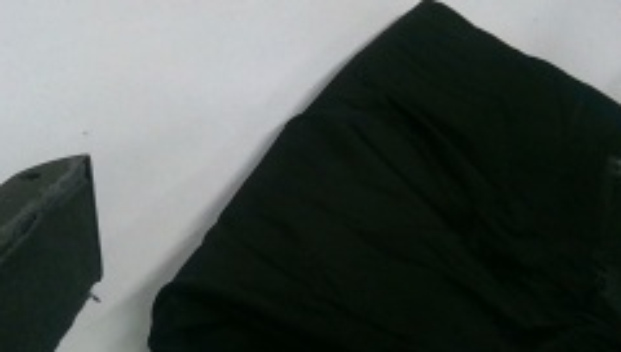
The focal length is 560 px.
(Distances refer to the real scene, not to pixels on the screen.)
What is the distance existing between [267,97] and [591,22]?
0.25m

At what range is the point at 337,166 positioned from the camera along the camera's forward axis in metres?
0.18

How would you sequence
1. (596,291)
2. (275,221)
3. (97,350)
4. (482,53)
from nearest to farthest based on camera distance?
(97,350) < (275,221) < (596,291) < (482,53)

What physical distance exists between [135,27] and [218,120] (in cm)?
4.9

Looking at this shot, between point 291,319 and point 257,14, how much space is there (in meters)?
0.13

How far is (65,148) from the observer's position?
0.16m

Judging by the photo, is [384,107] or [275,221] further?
[384,107]

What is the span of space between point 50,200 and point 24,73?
10.9cm

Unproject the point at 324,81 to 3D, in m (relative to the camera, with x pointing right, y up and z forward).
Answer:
(0.005, 0.037, 0.218)

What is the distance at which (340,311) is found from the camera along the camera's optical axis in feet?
0.50

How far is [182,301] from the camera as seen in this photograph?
133mm

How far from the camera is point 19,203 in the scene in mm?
75

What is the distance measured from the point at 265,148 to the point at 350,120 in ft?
0.10

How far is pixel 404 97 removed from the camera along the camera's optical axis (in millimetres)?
214

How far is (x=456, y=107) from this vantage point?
0.23 m

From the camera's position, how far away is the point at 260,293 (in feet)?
0.47

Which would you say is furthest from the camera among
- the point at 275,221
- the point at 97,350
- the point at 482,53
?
the point at 482,53

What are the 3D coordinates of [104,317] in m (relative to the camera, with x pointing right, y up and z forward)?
(-0.049, -0.033, 0.133)

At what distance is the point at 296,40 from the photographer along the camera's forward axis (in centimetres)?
22.8

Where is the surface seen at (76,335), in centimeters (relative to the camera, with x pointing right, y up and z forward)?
(-5.3, -3.6, 12.8)

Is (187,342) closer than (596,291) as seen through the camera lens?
Yes
